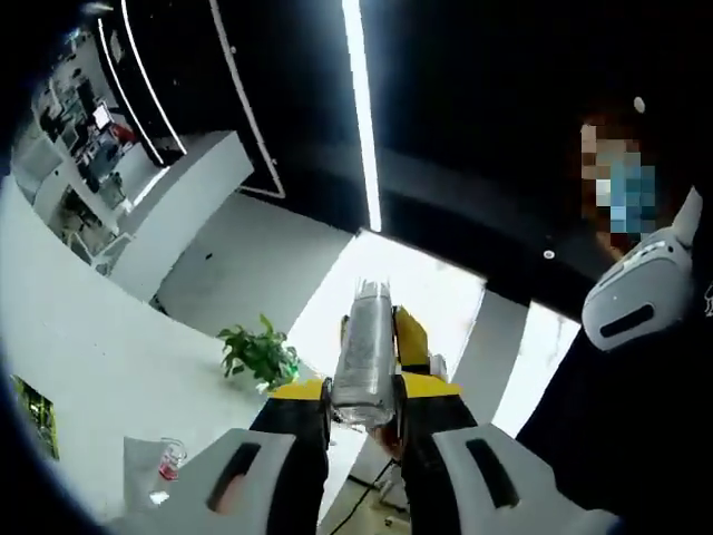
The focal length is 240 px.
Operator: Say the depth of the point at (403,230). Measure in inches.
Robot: About 116.8 in.
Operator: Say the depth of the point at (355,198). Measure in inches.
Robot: About 114.5 in.
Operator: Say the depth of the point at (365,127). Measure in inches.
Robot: About 65.8 in.
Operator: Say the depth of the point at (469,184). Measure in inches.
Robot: About 77.9 in.
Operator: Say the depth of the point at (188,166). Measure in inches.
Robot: About 85.1 in.
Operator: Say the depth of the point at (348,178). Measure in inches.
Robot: About 106.0 in.
